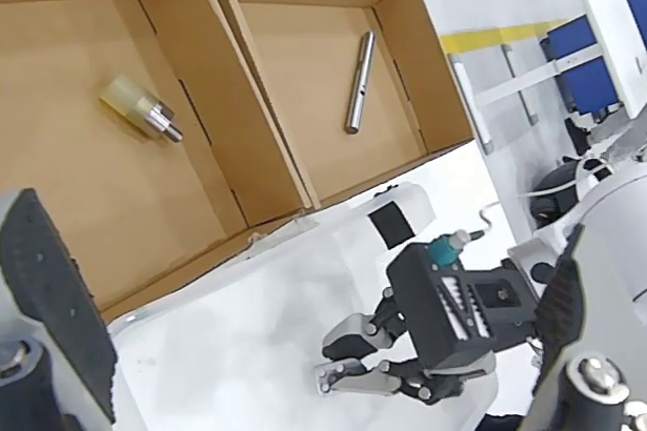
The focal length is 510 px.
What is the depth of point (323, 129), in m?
0.50
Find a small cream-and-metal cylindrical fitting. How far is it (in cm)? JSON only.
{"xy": [137, 104], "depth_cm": 34.2}
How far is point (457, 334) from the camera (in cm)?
25.2
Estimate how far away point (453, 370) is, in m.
0.30
